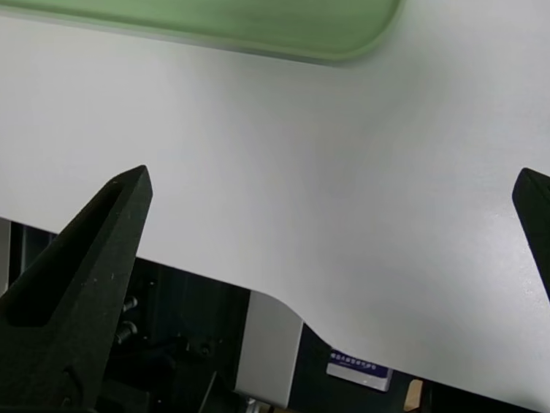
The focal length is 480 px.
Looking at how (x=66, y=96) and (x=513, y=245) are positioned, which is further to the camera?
(x=66, y=96)

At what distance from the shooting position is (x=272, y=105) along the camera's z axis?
272 millimetres

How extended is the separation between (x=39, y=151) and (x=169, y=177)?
0.10 meters

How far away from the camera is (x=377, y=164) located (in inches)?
10.24

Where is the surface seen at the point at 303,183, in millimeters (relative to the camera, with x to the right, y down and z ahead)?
(17, -13, 274)

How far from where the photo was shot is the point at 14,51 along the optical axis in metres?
0.32

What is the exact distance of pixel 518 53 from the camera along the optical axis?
0.23m

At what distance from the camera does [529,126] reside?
0.23 metres

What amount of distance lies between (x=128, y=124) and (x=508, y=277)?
0.24 metres

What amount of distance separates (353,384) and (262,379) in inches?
3.18

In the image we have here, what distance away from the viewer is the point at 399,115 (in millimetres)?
252

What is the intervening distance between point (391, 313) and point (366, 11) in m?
0.17

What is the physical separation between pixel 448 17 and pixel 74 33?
222mm

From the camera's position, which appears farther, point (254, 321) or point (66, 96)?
point (254, 321)

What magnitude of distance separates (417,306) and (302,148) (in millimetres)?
111

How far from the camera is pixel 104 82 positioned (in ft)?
0.98

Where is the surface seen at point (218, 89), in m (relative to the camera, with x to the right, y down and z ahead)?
(-0.033, -0.068, 0.279)

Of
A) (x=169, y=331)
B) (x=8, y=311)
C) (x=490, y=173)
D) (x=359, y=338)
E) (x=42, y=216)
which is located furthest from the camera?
(x=169, y=331)

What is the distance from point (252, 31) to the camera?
0.27m

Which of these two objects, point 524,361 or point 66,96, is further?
point 66,96

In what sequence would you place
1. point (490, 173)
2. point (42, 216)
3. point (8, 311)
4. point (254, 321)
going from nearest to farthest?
1. point (8, 311)
2. point (490, 173)
3. point (42, 216)
4. point (254, 321)

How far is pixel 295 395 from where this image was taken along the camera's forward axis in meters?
0.42

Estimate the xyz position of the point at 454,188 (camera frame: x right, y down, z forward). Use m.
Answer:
(0.096, -0.010, 0.251)
